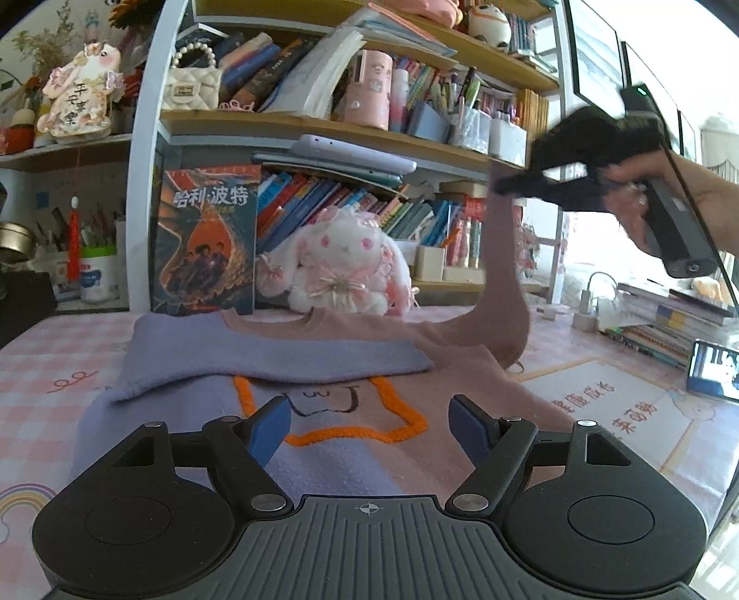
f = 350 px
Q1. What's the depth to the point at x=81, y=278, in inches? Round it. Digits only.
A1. 18

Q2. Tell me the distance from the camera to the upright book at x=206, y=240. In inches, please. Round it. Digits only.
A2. 18

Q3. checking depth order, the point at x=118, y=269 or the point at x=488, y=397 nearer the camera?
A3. point at x=488, y=397

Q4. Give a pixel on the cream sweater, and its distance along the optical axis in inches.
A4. Not found.

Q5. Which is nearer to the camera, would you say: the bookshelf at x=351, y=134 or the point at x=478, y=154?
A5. bookshelf at x=351, y=134

